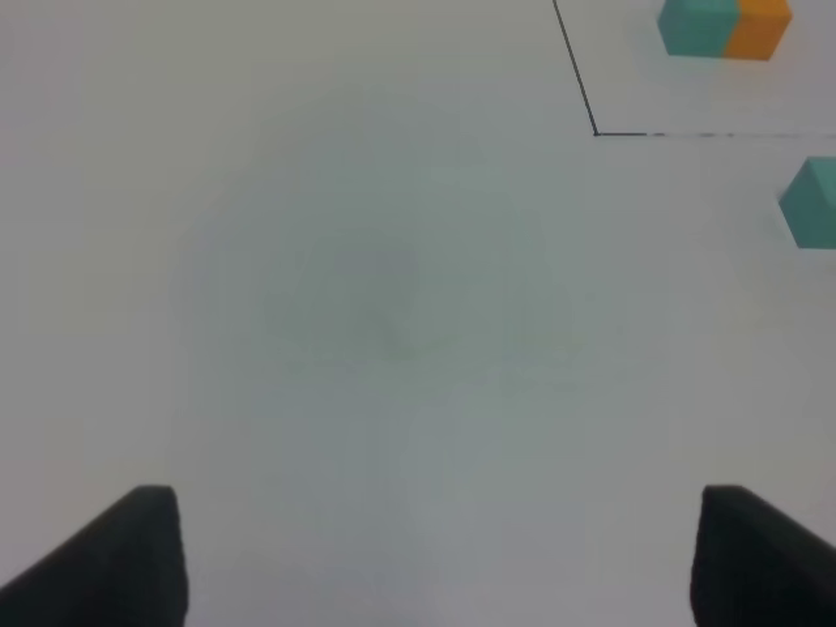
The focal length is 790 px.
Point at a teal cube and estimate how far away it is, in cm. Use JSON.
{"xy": [813, 201], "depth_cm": 44.1}
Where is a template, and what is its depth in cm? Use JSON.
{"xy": [725, 26], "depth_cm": 53.0}
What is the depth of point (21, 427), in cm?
36.5
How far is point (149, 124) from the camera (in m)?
0.481
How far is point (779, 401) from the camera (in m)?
0.397
